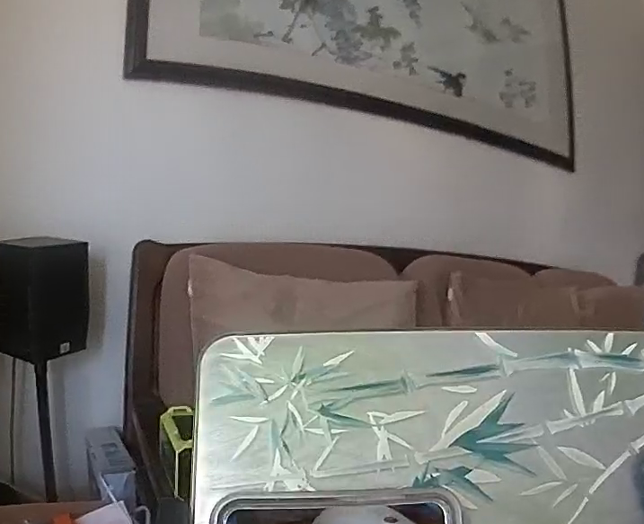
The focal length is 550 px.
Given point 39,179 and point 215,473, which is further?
point 39,179

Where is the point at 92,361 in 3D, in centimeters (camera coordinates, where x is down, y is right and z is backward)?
(21.5, -50.9, -114.9)

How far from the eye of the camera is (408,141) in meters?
1.580

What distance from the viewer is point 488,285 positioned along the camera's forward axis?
144.4 cm

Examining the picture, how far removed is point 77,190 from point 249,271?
0.414m

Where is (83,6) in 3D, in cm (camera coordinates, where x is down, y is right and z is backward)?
(-60.4, -49.1, -108.5)

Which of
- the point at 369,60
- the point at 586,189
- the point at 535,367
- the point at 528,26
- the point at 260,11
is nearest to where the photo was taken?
the point at 535,367

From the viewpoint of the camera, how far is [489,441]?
0.117 meters

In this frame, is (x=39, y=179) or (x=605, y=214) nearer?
(x=39, y=179)

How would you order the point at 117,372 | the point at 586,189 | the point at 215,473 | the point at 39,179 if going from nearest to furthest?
the point at 215,473 → the point at 39,179 → the point at 117,372 → the point at 586,189

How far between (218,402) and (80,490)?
4.033 ft

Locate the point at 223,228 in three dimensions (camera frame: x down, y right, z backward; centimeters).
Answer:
(-8.0, -23.0, -129.8)

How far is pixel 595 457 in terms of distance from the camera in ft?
0.392

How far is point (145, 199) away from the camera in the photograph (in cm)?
119.7

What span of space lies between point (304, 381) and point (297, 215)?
129.0 cm

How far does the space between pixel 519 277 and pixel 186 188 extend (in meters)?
1.006

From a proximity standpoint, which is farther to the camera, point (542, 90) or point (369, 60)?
point (542, 90)

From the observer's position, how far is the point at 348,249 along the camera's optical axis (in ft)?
4.428

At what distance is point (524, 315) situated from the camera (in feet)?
4.884

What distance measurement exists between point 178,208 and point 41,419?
0.557 metres

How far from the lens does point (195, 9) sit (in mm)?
1227

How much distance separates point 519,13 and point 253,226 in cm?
136.6

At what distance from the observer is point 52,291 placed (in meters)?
0.921
